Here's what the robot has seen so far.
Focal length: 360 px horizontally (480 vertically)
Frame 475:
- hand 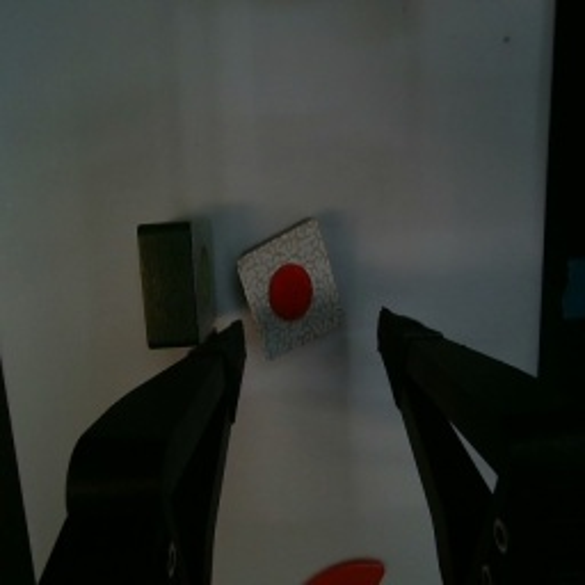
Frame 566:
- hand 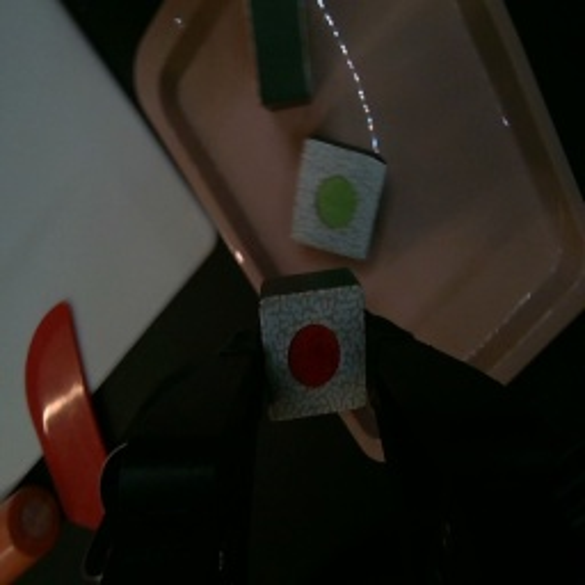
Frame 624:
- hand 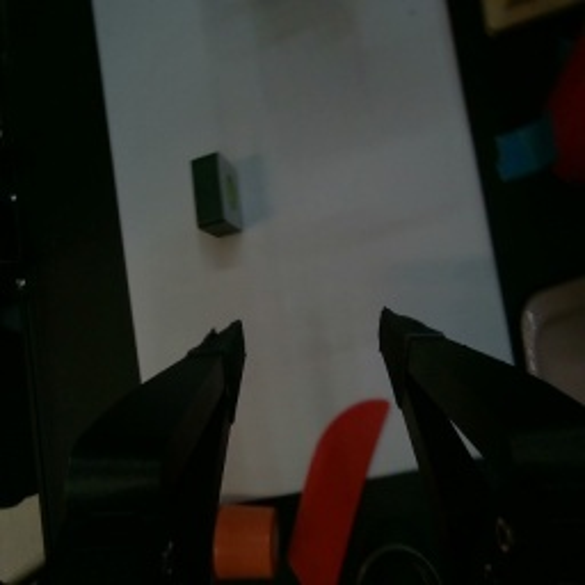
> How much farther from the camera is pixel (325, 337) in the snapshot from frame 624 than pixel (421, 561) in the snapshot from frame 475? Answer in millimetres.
66
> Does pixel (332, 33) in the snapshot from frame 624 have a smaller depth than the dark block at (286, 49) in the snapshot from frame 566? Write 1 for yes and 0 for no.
0
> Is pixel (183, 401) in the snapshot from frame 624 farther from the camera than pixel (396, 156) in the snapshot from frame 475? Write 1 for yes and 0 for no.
0
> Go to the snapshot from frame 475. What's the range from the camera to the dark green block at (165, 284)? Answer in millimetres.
135
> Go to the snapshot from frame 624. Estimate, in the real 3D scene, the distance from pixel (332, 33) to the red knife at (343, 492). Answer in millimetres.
263
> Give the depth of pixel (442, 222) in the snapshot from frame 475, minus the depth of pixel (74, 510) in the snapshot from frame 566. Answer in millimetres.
-61
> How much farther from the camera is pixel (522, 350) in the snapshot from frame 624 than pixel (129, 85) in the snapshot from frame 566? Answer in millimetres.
62
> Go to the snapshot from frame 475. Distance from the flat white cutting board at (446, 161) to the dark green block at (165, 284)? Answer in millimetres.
137
